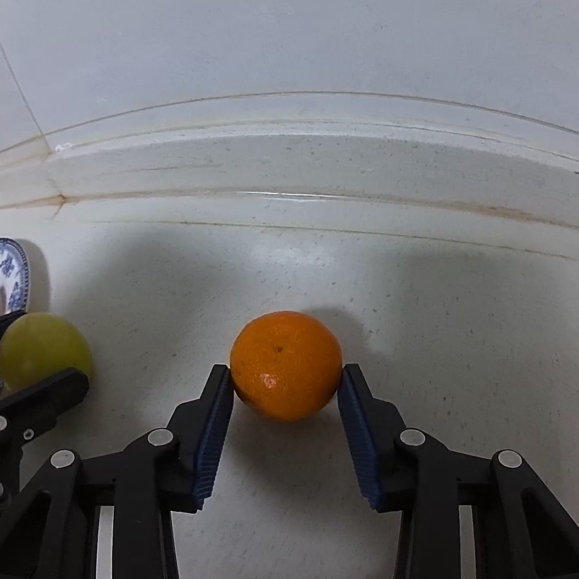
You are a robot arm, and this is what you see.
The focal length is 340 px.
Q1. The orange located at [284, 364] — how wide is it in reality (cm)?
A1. Around 3.7 cm

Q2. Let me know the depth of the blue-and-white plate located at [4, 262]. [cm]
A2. Around 19.9 cm

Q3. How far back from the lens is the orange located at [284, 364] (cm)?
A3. Around 10.3 cm

